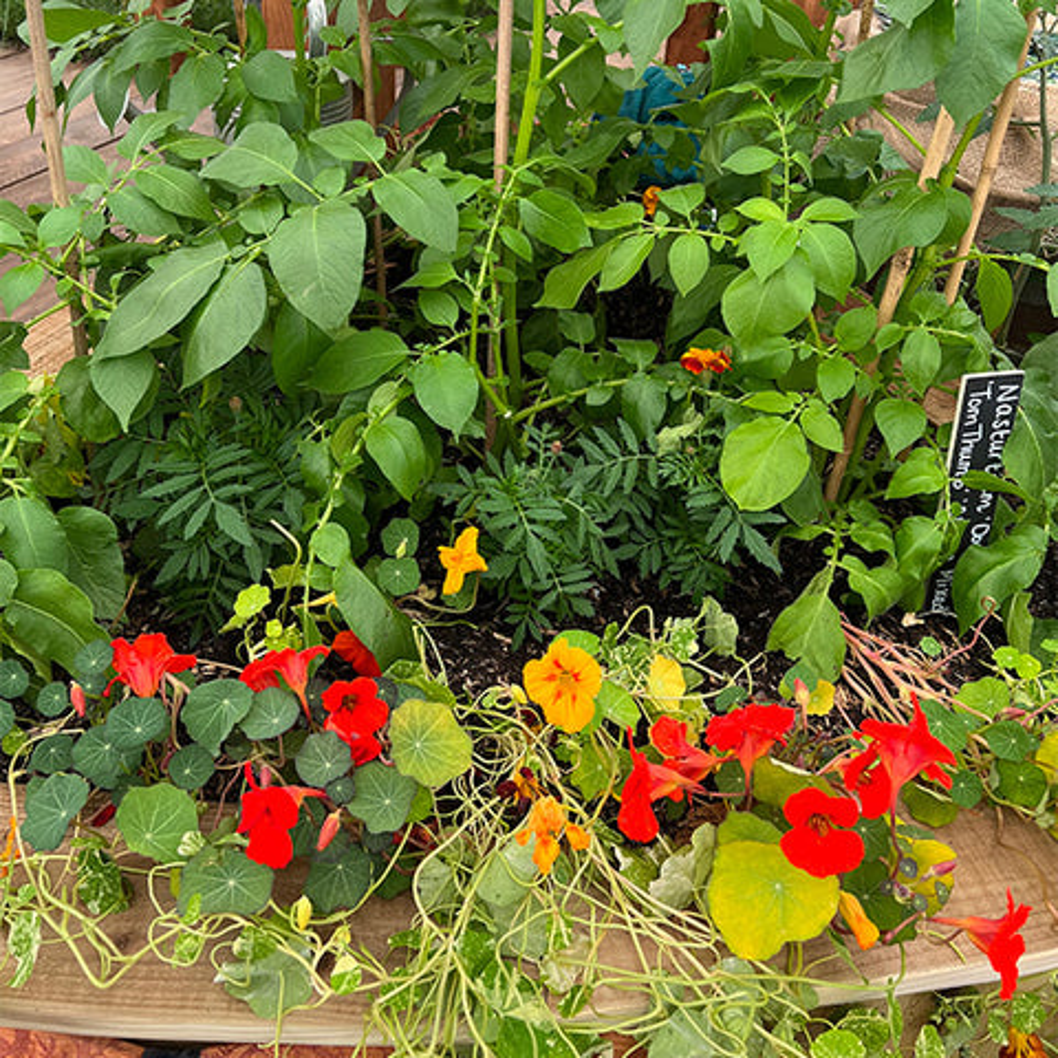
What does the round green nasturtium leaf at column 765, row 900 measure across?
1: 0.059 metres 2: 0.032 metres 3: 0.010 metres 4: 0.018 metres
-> 1
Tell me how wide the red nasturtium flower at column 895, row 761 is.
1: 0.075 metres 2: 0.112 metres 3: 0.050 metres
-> 3
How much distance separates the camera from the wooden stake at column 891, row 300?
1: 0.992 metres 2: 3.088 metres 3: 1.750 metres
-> 1
